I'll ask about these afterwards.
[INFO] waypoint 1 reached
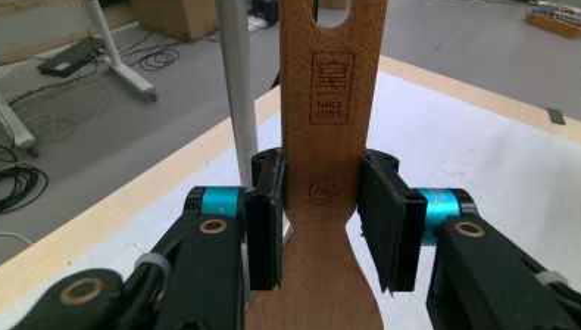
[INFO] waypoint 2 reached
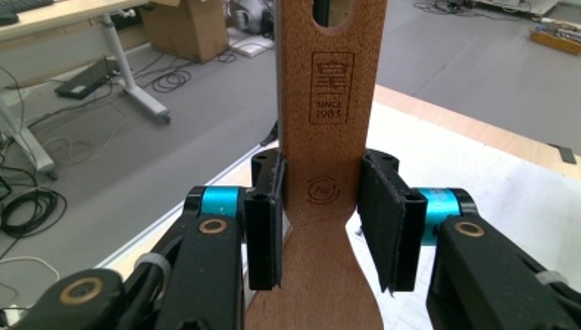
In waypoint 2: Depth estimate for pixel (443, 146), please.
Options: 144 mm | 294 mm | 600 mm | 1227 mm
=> 600 mm
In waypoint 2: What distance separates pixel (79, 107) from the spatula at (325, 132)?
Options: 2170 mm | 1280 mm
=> 2170 mm
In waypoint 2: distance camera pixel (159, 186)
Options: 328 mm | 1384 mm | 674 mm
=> 1384 mm
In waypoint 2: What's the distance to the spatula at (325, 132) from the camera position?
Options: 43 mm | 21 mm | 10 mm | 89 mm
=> 89 mm
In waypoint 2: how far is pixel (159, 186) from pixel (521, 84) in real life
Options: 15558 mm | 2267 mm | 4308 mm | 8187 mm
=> 2267 mm
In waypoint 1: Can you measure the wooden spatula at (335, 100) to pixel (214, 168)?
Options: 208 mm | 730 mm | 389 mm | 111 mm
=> 389 mm
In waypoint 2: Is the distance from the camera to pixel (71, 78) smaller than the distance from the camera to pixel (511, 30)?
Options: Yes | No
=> Yes
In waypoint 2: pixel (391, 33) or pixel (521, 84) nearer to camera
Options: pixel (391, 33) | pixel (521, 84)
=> pixel (521, 84)
